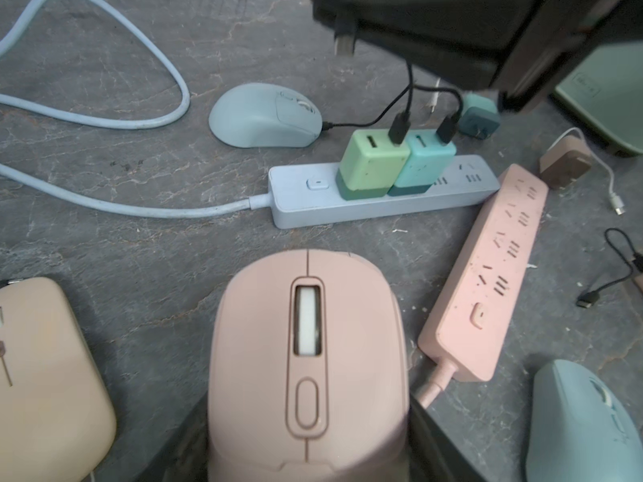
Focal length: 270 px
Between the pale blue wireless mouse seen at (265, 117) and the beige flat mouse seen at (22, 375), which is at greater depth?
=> pale blue wireless mouse
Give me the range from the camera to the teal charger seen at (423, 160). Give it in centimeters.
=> 21
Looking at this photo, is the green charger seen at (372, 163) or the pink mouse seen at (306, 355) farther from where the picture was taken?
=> green charger
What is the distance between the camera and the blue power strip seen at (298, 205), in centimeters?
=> 21
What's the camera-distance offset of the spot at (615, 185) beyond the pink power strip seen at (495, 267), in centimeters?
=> 16
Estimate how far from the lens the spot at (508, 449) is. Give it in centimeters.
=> 19
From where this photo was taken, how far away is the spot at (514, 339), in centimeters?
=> 24
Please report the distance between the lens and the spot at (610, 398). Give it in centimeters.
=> 20
